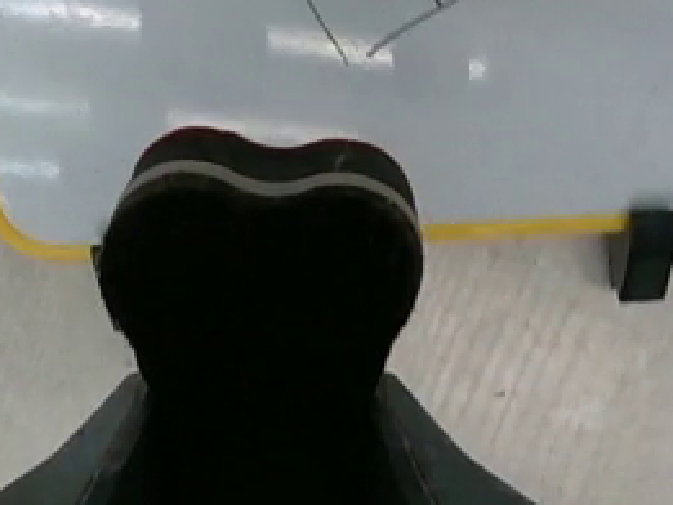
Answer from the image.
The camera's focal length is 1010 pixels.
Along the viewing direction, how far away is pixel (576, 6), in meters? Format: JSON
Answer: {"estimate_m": 0.245}
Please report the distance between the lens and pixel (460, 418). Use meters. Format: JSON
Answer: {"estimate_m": 0.314}
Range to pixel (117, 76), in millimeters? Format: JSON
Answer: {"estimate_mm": 249}
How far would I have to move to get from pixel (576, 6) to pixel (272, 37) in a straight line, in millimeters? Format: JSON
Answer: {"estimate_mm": 73}
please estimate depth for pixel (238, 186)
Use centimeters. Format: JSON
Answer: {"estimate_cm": 12.0}
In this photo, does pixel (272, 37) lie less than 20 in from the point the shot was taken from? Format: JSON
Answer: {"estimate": true}
